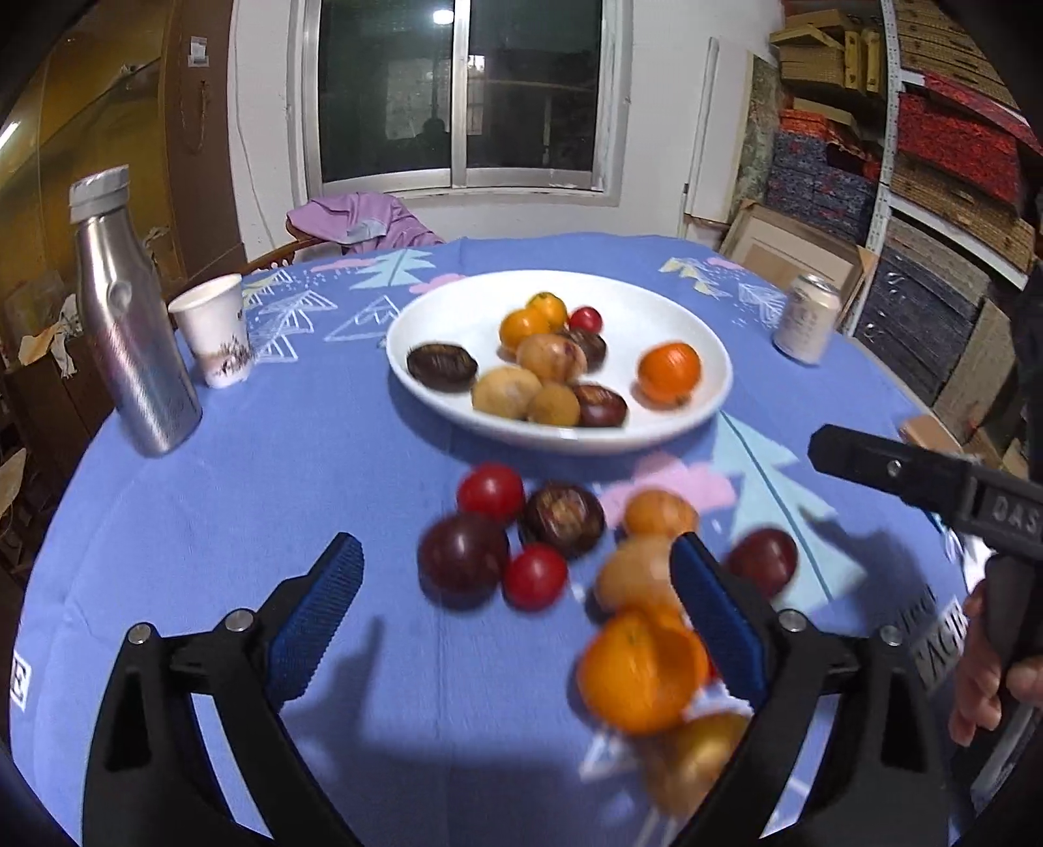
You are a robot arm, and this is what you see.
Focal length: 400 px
[request] What's the camera's distance to the small red tomato at 535,576? Report lengths in cm. Use a full sentence.
[reply] Relative to the camera, the small red tomato at 535,576 sits at a depth of 15.4 centimetres.
[request] What width must the gripper clear to close on the dark plum at 463,553? Report lengths in cm. Use a full sentence.
[reply] The width of the dark plum at 463,553 is 3.7 centimetres.
